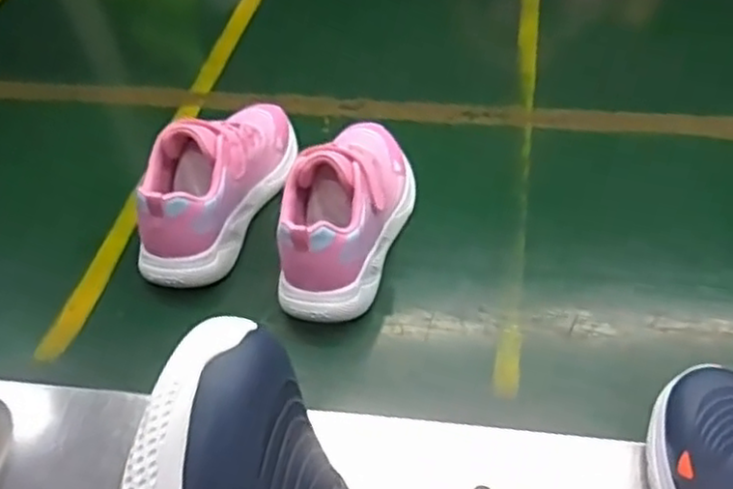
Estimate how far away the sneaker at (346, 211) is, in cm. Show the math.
Opposite edges: (380, 124), (296, 318)
Actual size across the line of sight ≈ 17.3 cm
Size in pixels = √((380 − 296)² + (318 − 124)²) = 211 px
Focal length ≈ 700 px
Depth = focal length × actual size / size in pixels = 700 × 17.3 / 211 = 57.4 cm
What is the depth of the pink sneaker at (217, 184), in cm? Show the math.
Opposite edges: (255, 103), (164, 286)
Actual size across the line of sight ≈ 17.6 cm
Size in pixels = √((255 − 164)² + (286 − 103)²) = 204 px
Depth = focal length × actual size / size in pixels = 700 × 17.6 / 204 = 60.4 cm
